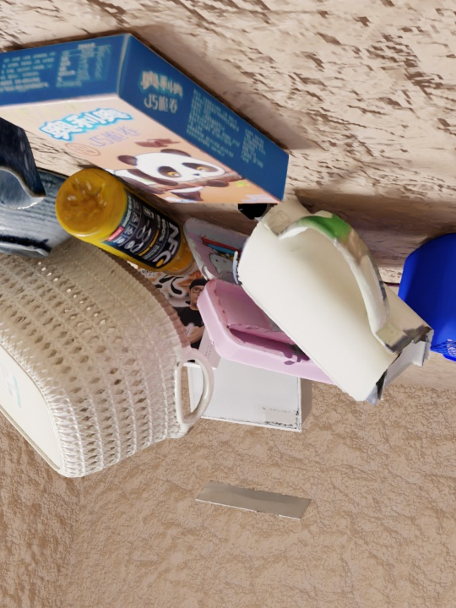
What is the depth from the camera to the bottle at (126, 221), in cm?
64.8
